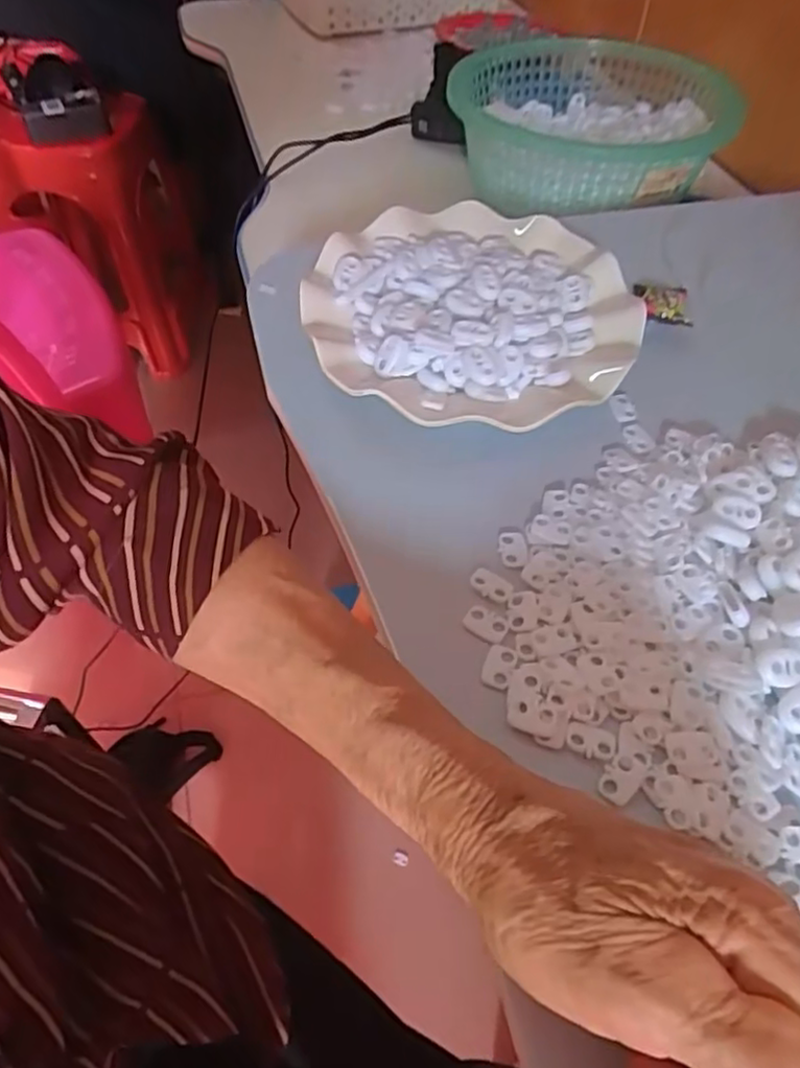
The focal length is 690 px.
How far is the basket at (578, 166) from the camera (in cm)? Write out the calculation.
Opposite edges: (449, 106), (746, 106)
Physical size ≈ 24.5 cm
Size in the image = 746 - 449 = 297 px
Depth = focal length × physical size / size in the image = 690 × 24.5 / 297 = 56.9 cm
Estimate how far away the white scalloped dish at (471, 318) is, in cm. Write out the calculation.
Opposite edges: (299, 302), (645, 329)
Physical size ≈ 19.1 cm
Size in the image = √((645 - 299)² + (329 - 302)²) = 347 px
Depth = focal length × physical size / size in the image = 690 × 19.1 / 347 = 38.0 cm
